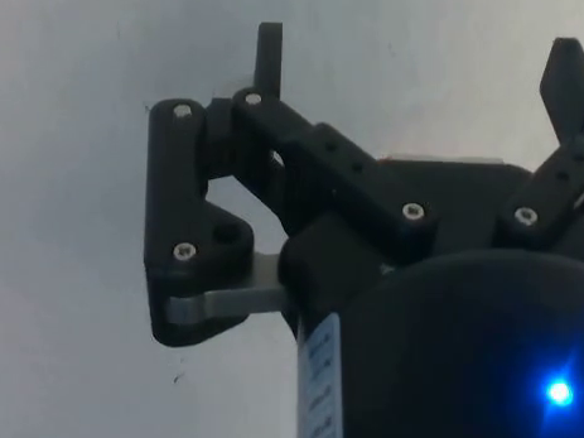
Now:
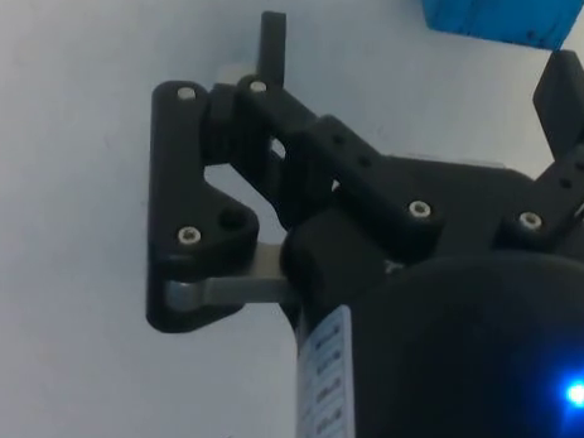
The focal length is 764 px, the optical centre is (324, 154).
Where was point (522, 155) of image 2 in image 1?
[515, 86]
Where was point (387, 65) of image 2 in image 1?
out of view
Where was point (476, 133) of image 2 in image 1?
[476, 58]
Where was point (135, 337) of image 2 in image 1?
[105, 256]
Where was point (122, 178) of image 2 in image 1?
[126, 76]
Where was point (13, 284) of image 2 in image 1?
out of view
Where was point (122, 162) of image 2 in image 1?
[129, 58]
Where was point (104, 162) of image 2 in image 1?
[110, 56]
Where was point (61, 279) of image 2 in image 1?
[40, 185]
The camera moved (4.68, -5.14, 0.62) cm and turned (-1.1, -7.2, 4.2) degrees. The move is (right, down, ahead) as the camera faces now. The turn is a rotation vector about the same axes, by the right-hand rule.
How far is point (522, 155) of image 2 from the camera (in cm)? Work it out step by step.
Same point in image 1: (515, 86)
Lens distortion: small
Corrected for the turn = (515, 86) rotated by (1.1, 7.2, -4.2) degrees = (615, 50)
Disparity in y = 50 - 155 = -105 px
Pixels from centre = 50 - 154 = -104 px
Depth = (focal length · move down - pixels from centre · move ahead) / disparity = (764 · (-5.14) - (-104) · 0.62) / (-105) = (-3926.96 - (-64.48)) / (-105) = -3862.48 / (-105) = 36.8 cm
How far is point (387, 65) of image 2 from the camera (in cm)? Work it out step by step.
Same point in image 1: out of view, so can't triangulate
Depth ≈ 33.4 cm
